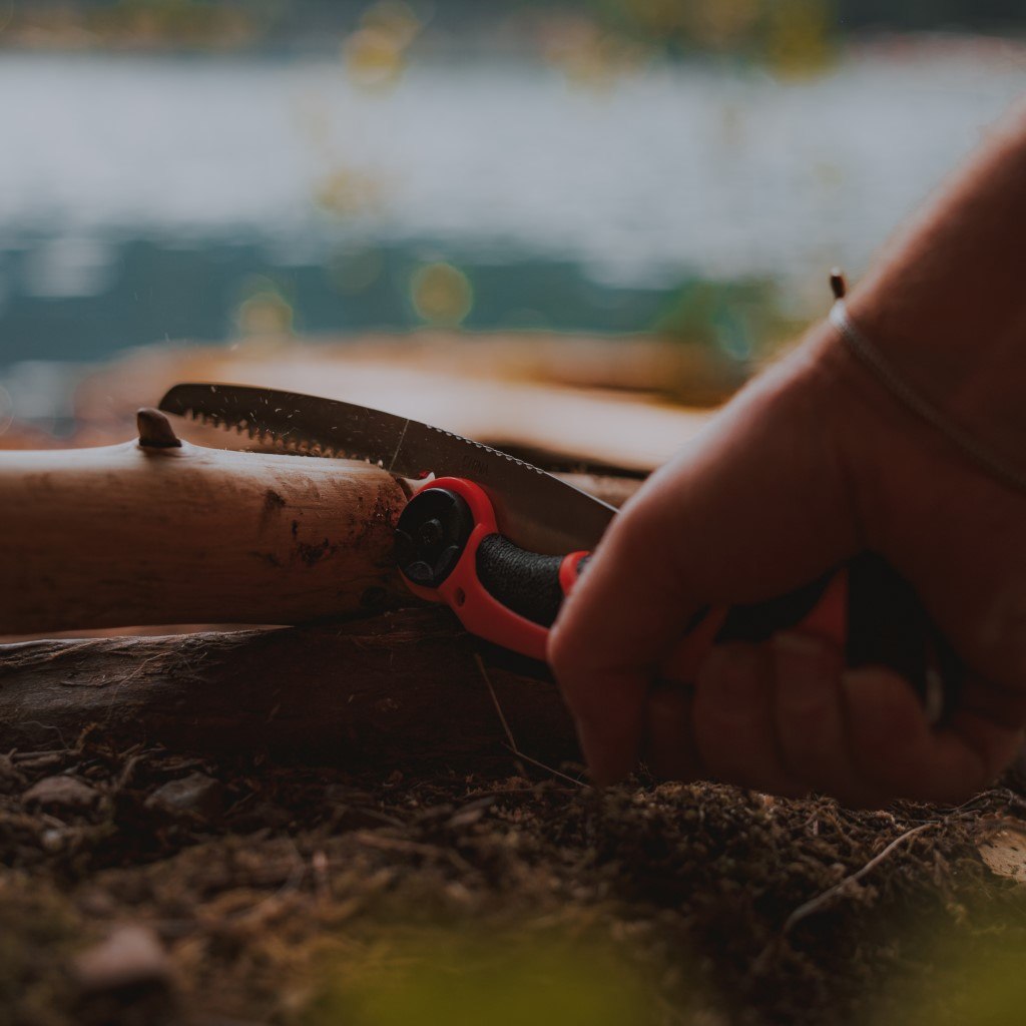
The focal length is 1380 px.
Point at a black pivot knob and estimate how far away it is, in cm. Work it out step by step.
Position in the image: (432, 536)
Opposite edges: (416, 583), (447, 489)
Size in the image = √((447 - 416)² + (583 - 489)²) = 99 px
Real size ≈ 3.2 cm
Distance = focal length × real size / size in the image = 1380 × 3.2 / 99 = 44.6 cm
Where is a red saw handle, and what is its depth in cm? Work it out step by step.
Position in the image: (540, 588)
Opposite edges: (396, 551), (954, 653)
Size in the image = √((954 - 396)² + (653 - 551)²) = 567 px
Real size ≈ 17.2 cm
Distance = focal length × real size / size in the image = 1380 × 17.2 / 567 = 41.9 cm
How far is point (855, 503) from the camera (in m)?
0.358
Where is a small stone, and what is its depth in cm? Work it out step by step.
Position in the image: (123, 960)
Opposite edges: (74, 972), (166, 952)
Size in the image = √((166 - 74)² + (972 - 952)²) = 94 px
Real size ≈ 2.0 cm
Distance = focal length × real size / size in the image = 1380 × 2.0 / 94 = 29.4 cm
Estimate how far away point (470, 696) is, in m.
0.445
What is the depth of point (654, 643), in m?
0.375
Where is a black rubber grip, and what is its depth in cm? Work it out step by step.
Position in the image: (867, 625)
Opposite edges: (477, 567), (949, 645)
Size in the image = √((949 - 477)² + (645 - 567)²) = 478 px
Real size ≈ 12.7 cm
Distance = focal length × real size / size in the image = 1380 × 12.7 / 478 = 36.7 cm
